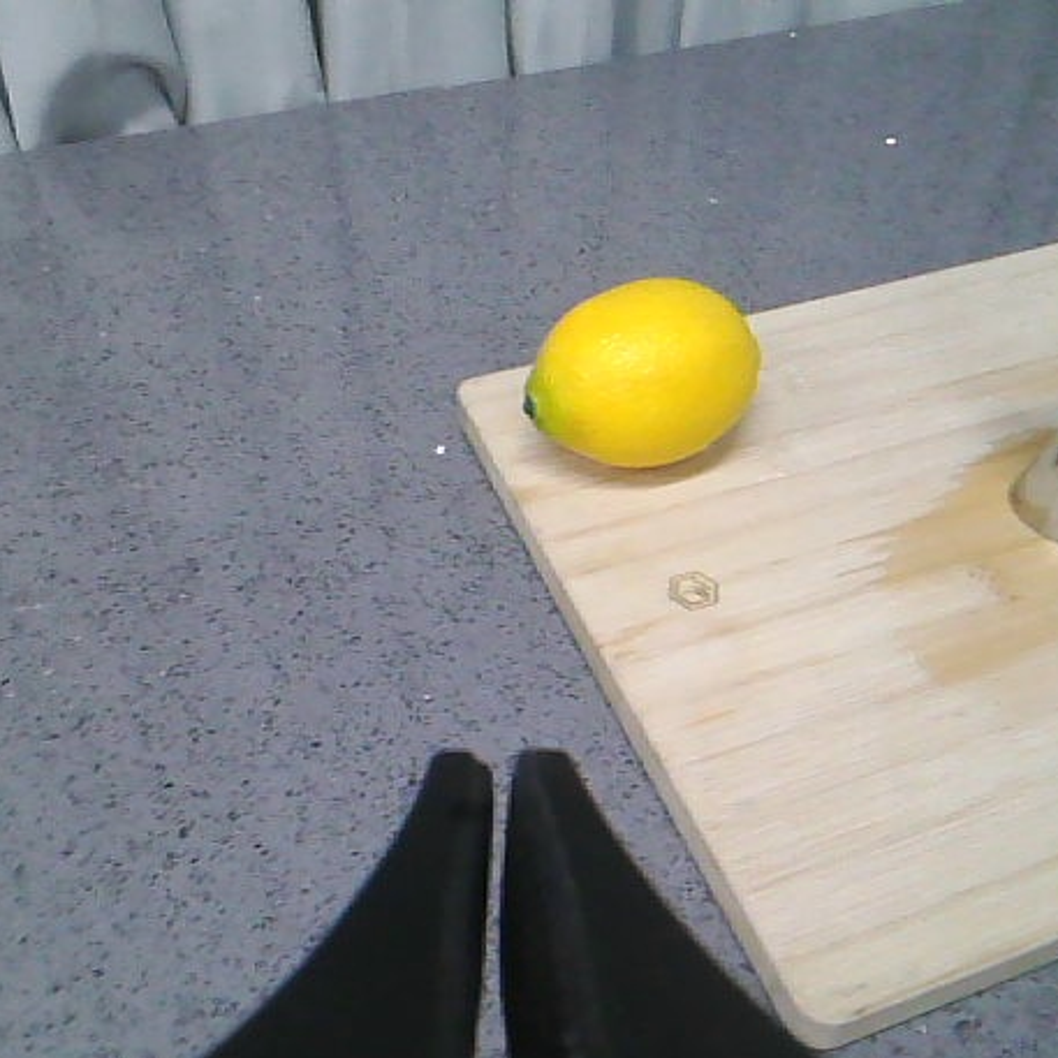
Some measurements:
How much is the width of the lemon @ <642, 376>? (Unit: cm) 7.2 cm wide.
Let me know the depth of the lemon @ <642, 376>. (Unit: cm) Roughly 38.5 cm.
